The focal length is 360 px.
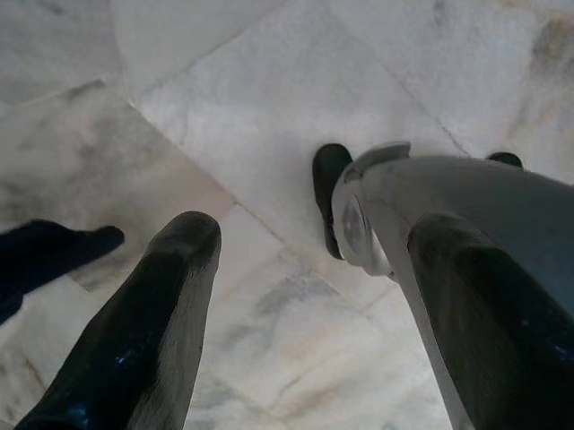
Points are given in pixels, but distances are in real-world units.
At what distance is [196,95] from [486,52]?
45.7cm

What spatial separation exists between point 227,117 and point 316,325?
15.37 inches

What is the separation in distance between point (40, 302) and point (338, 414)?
587mm

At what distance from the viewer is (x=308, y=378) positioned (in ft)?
2.191

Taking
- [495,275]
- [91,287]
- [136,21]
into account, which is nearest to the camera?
[495,275]

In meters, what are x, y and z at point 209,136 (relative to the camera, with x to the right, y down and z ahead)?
(-0.128, -0.127, 0.576)

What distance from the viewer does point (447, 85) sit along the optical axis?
563 mm

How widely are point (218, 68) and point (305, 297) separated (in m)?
0.406

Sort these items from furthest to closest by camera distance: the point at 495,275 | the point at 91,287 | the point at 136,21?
the point at 91,287 → the point at 136,21 → the point at 495,275

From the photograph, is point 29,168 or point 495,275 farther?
point 29,168

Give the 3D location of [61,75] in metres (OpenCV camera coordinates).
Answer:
(-0.356, -0.219, 0.554)

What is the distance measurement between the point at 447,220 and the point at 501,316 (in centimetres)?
3.5

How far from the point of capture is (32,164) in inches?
22.96

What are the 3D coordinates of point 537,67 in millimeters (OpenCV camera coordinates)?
(391, -233, 560)

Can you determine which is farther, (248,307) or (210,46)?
(248,307)

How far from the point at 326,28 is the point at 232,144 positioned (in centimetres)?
22.9

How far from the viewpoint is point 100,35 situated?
542mm

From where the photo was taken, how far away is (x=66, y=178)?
589 millimetres

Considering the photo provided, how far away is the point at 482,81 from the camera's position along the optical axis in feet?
1.848

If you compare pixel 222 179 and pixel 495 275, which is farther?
pixel 222 179

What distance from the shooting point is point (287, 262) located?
2.033ft

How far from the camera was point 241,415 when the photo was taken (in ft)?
2.240

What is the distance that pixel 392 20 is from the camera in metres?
0.543
